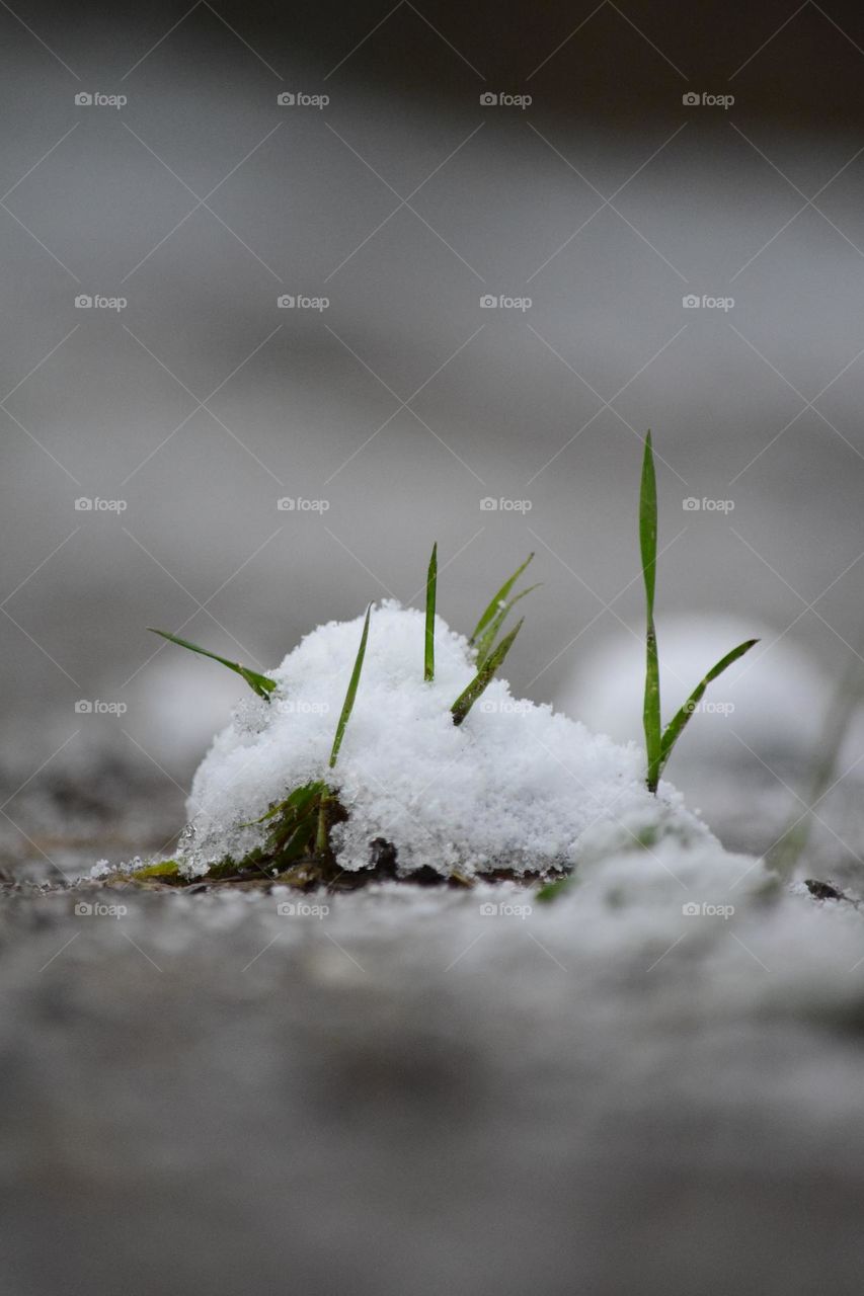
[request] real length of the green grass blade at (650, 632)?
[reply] 57 millimeters
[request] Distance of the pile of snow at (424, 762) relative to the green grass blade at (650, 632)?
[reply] 41 millimeters
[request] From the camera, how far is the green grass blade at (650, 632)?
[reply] 191 millimeters
